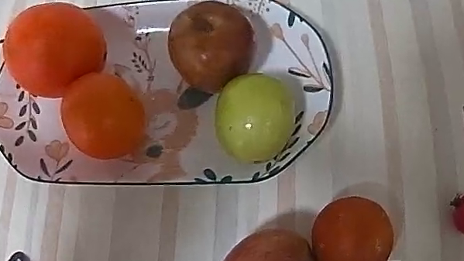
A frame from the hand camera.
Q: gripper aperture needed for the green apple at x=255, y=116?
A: About 5.2 cm, judging by the image.
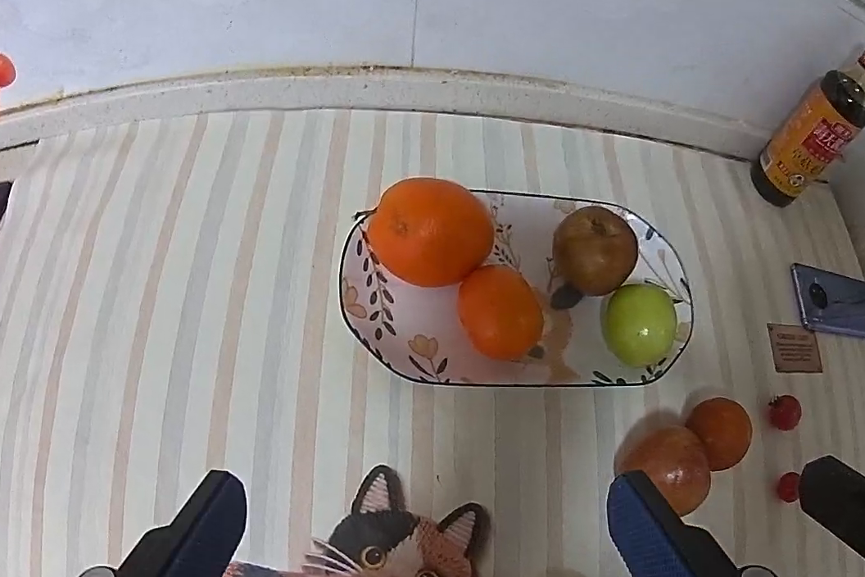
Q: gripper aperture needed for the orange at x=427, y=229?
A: About 7.9 cm, judging by the image.
